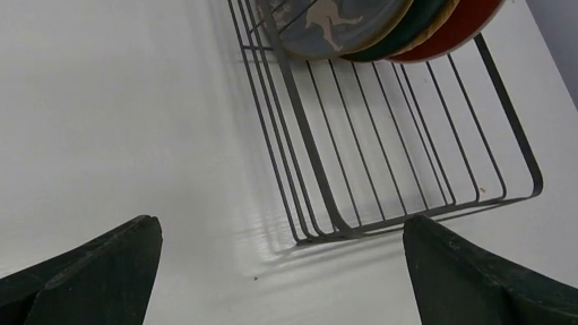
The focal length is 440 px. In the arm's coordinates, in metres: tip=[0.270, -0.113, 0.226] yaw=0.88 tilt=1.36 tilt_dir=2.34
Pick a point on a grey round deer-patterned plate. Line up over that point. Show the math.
Grey round deer-patterned plate: at (335, 3)
Going straight down, the gripper lands at: (157, 308)
Gap right in the picture ≈ 0.104 m
Gap up in the picture ≈ 0.257 m
Picture right, in the arm's axes = (cos(yaw), sin(yaw)) = (cos(0.88), sin(0.88)) = (0.637, 0.771)
Picture up, in the arm's axes = (-sin(yaw), cos(yaw)) = (-0.771, 0.637)
Move = gap right × picture right + gap up × picture up = 0.104 × (0.637, 0.771) + 0.257 × (-0.771, 0.637) = (-0.132, 0.244) m
Target = tip + move = (0.270, -0.113) + (-0.132, 0.244) = (0.138, 0.131) m
Distance to move = √((-0.132)² + 0.244²) = 0.277 m
Lined up before the move (within 0.02 m)? 0.277 ≥ 0.02, so no
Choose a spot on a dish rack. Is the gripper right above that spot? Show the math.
Dish rack: at (376, 145)
Going straight down, the gripper lands at: (157, 308)
Gap right in the picture ≈ 0.209 m
Gap up in the picture ≈ 0.185 m
Picture right, in the arm's axes = (cos(yaw), sin(yaw)) = (cos(0.88), sin(0.88)) = (0.637, 0.771)
Picture up, in the arm's axes = (-sin(yaw), cos(yaw)) = (-0.771, 0.637)
Move = gap right × picture right + gap up × picture up = 0.209 × (0.637, 0.771) + 0.185 × (-0.771, 0.637) = (-0.010, 0.279) m
Target = tip + move = (0.270, -0.113) + (-0.010, 0.279) = (0.260, 0.166) m
Distance to move = √((-0.010)² + 0.279²) = 0.279 m
Lined up (within 0.02 m)? 0.279 ≥ 0.02, so no
